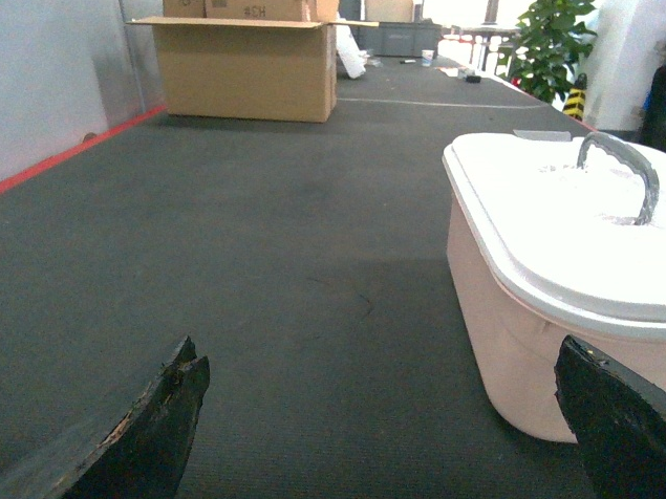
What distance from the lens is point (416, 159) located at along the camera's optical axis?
92.7cm

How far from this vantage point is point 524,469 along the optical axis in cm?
30.2

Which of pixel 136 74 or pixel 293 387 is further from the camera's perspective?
pixel 136 74

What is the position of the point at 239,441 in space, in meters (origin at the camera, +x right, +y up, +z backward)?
(-0.072, -0.148, -0.323)

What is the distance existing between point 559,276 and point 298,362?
241mm

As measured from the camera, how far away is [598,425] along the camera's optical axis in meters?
0.086

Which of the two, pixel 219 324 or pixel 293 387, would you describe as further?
pixel 219 324

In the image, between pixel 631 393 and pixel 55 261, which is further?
pixel 55 261

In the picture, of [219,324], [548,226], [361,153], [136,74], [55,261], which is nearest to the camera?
[548,226]

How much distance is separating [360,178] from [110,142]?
0.597 m

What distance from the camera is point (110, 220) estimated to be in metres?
0.648

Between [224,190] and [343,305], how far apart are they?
0.394m

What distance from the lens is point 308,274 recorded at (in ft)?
1.716

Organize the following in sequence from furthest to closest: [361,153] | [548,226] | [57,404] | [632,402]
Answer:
[361,153] → [57,404] → [548,226] → [632,402]

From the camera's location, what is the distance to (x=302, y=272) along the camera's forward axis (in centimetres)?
52.5

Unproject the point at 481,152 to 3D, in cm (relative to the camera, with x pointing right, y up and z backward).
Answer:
(15.2, 9.9, -43.0)

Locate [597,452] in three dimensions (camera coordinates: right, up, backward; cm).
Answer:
(5.5, -4.3, -8.6)

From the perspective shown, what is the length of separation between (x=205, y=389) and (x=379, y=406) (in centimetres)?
27.6

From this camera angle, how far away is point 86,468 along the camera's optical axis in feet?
0.204

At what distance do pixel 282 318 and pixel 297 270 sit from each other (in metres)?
0.093

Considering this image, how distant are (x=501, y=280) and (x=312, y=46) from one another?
3.255 ft

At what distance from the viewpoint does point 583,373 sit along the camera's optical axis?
9.0 cm

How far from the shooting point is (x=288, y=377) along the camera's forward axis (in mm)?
375
